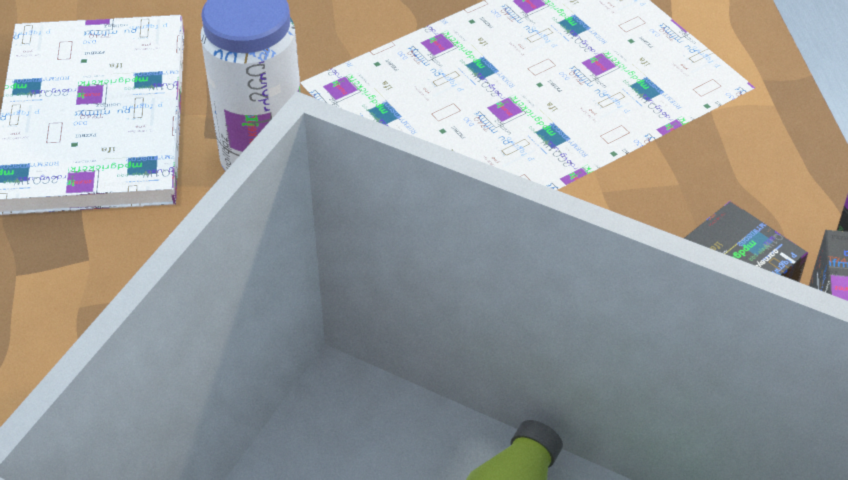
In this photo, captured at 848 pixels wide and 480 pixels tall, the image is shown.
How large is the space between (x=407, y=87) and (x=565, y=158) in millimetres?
145

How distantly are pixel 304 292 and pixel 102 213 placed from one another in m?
0.227

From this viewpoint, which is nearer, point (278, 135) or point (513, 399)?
point (278, 135)

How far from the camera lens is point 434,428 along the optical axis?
954 millimetres

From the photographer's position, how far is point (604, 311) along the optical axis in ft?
2.709

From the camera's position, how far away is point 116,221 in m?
1.080

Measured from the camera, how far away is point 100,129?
3.675ft

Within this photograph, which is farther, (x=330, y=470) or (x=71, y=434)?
(x=330, y=470)

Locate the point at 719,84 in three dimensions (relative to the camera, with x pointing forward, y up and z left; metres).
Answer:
(1.174, 0.124, -0.236)

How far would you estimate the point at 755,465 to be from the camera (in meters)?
0.854

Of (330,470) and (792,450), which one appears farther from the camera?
(330,470)

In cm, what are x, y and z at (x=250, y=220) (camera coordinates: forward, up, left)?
(82.6, 1.1, 9.8)

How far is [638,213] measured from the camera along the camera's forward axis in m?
1.083

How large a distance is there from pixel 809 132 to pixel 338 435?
0.452 m

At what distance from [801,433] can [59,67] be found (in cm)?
65.9

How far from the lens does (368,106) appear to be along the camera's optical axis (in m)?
1.160

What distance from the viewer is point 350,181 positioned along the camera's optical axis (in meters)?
0.860

